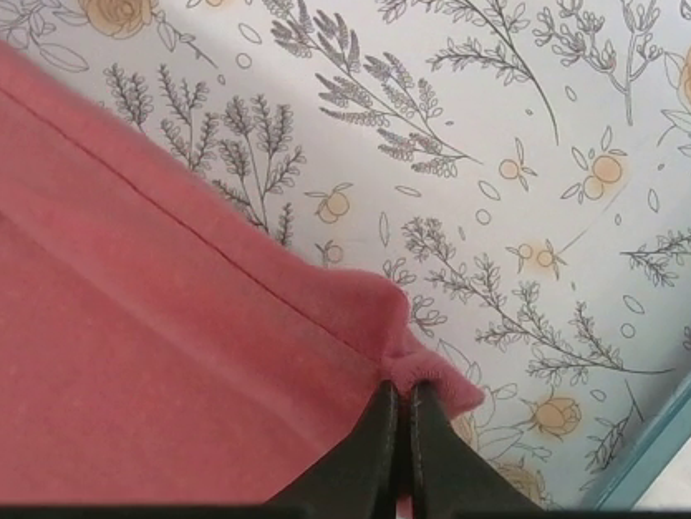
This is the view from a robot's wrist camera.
* **lens-to-spot at pixel (x=652, y=181) distance:** 27.1 cm
* **distance the spot at pixel (x=444, y=344) to the spot at pixel (x=537, y=156):** 8.8 cm
* **the spot at pixel (x=652, y=181)–the spot at pixel (x=425, y=22) distance:** 11.8 cm
* **estimated depth of the spot at pixel (x=425, y=22):** 27.7 cm
* **the spot at pixel (x=599, y=10) depth (from camera):** 27.5 cm
